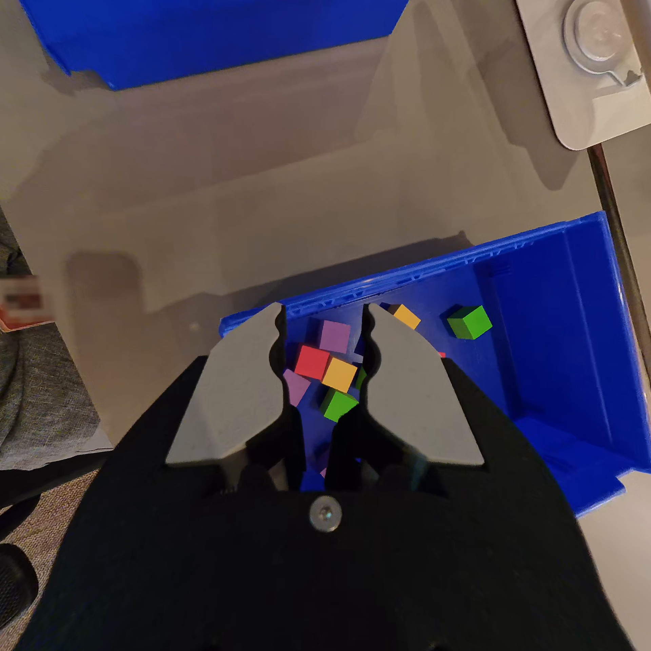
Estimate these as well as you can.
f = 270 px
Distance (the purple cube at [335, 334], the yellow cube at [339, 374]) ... 1.4 in
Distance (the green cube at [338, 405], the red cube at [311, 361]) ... 1.8 in
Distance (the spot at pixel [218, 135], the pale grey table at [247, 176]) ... 1.6 in
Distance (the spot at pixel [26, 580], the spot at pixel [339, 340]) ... 14.0 in
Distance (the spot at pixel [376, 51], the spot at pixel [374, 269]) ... 8.4 in
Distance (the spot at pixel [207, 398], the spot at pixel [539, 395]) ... 13.4 in
